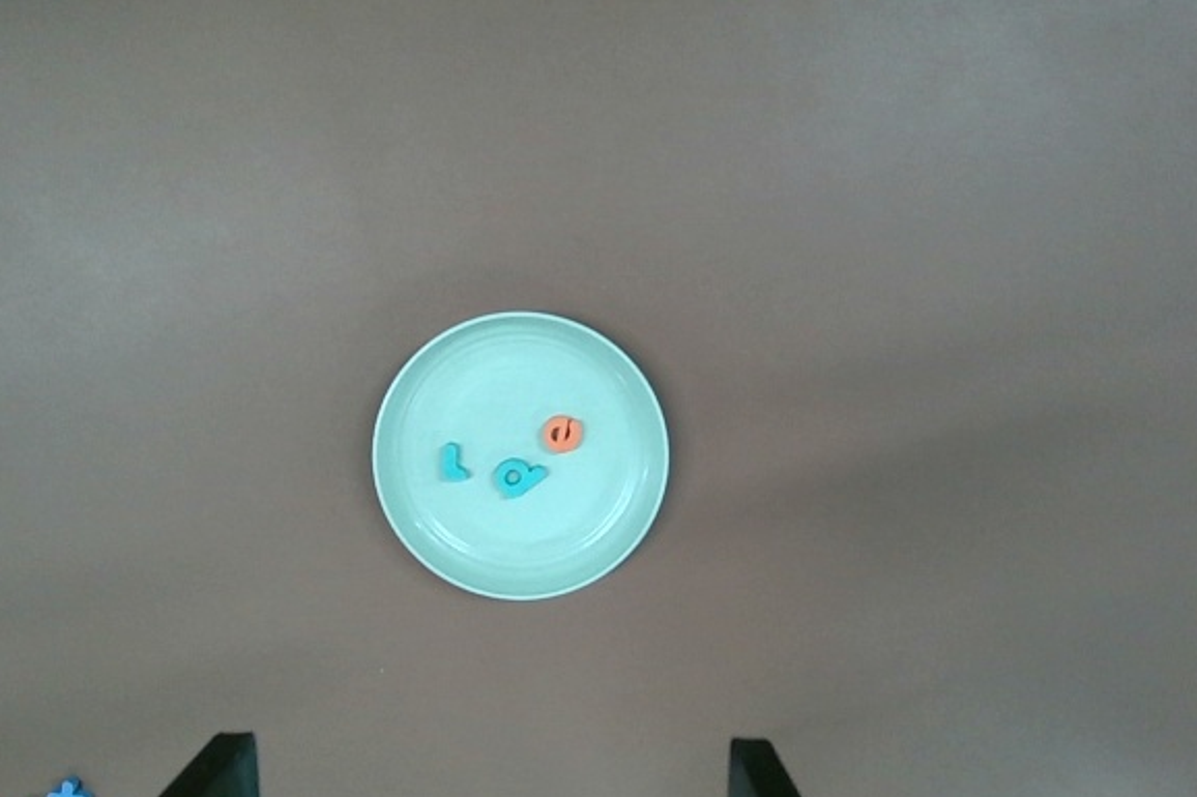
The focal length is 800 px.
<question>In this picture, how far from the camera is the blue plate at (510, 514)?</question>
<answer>57.0 centimetres</answer>
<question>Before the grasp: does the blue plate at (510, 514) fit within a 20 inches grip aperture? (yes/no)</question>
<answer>yes</answer>
